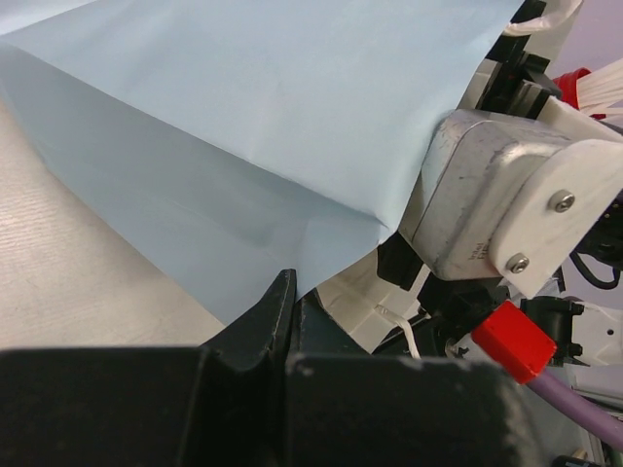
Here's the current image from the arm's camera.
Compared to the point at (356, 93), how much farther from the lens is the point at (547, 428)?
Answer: Estimated 537 millimeters.
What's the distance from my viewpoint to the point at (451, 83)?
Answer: 117 millimeters or so.
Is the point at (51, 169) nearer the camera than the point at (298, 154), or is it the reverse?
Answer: The point at (298, 154) is the nearer one.
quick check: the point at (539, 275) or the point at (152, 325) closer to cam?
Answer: That would be the point at (539, 275).
